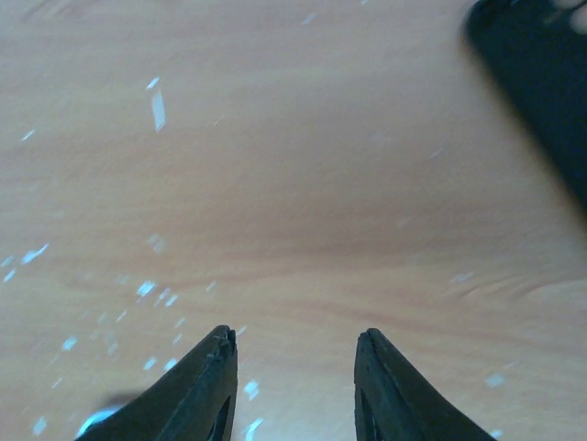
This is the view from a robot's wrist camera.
<question>How much distance separates the camera from the point at column 223, row 65 (millimetres)? Roughly is fine. Answer in a sentence.</question>
<answer>The depth is 213 mm.</answer>
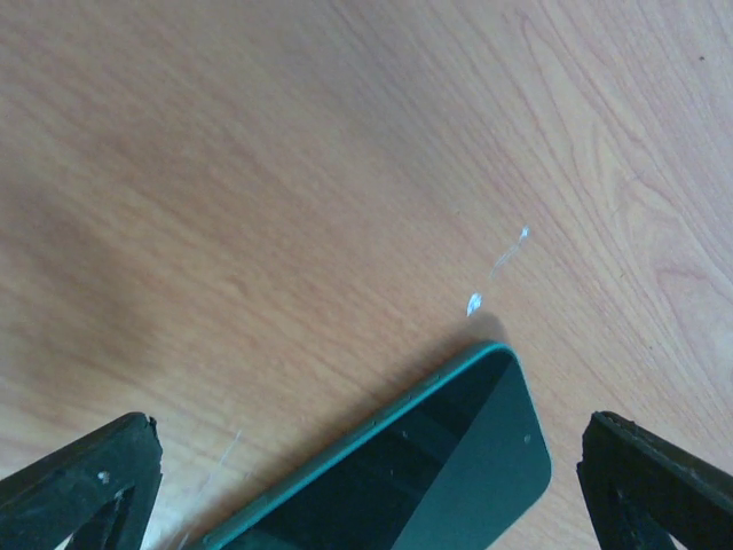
<question>How much distance separates the camera from the point at column 263, row 38 (millimetres)? Roughly is fine. Answer in a sentence.</question>
<answer>The depth is 115 mm.</answer>
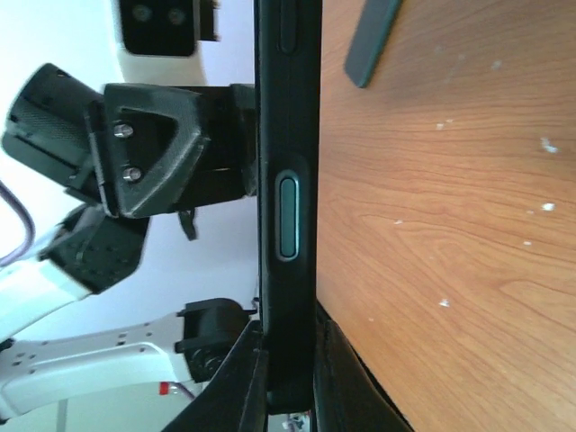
<question>How much distance separates the camera from the point at column 484, row 81 (millimetres)? Roughly is fine. Answer in a sentence.</question>
<answer>The depth is 223 mm.</answer>
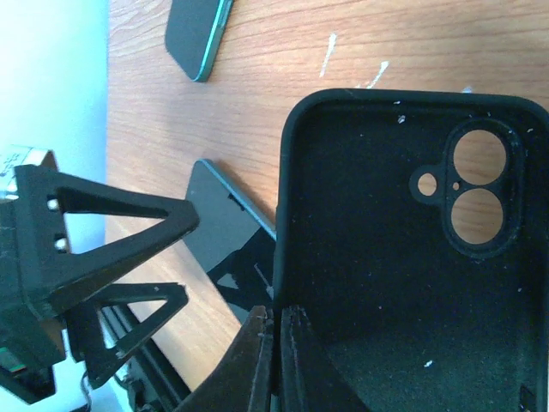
<question>How much distance separates the camera from the point at column 220, row 102 (millimetres)? Roughly is fine. Answer in a sentence.</question>
<answer>The depth is 226 mm.</answer>
